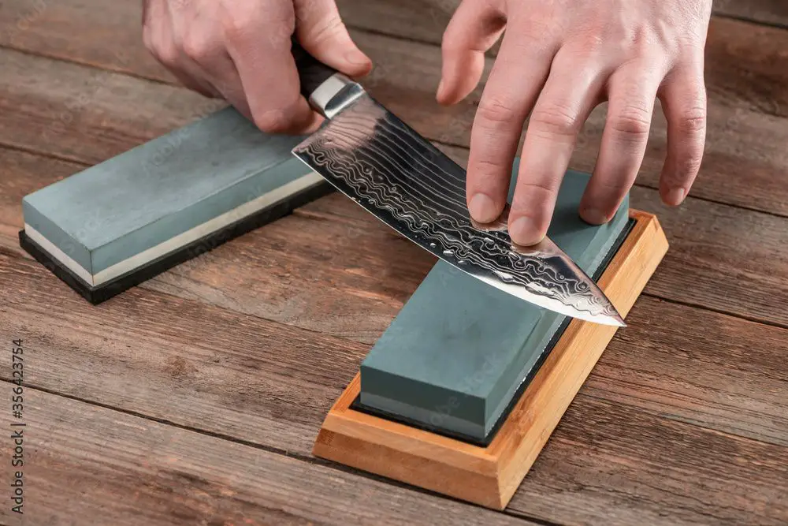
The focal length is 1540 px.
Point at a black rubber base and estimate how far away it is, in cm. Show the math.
Pixel: (170, 257)
Endpoints: (61, 278), (331, 191)
Apparent span = √((331 - 61)² + (278 - 191)²) = 284 px
Actual span ≈ 14.2 cm
Depth = focal length · actual span / apparent span = 1540 · 14.2 / 284 = 77.0 cm
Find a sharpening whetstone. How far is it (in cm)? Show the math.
Pixel: (164, 203)
Endpoints: (27, 250), (294, 158)
Apparent span = √((294 - 27)² + (250 - 158)²) = 282 px
Actual span ≈ 14.3 cm
Depth = focal length · actual span / apparent span = 1540 · 14.3 / 282 = 78.1 cm
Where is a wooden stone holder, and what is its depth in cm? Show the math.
Pixel: (521, 421)
Endpoints: (392, 478), (666, 251)
Apparent span = √((666 - 392)² + (478 - 251)²) = 356 px
Actual span ≈ 15.5 cm
Depth = focal length · actual span / apparent span = 1540 · 15.5 / 356 = 67.1 cm
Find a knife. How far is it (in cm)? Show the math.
Pixel: (432, 198)
Endpoints: (292, 51), (623, 326)
Apparent span = √((623 - 292)² + (326 - 51)²) = 430 px
Actual span ≈ 20.4 cm
Depth = focal length · actual span / apparent span = 1540 · 20.4 / 430 = 73.1 cm
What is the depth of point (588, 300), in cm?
67.3
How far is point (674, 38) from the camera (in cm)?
69.2
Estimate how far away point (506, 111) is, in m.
0.68
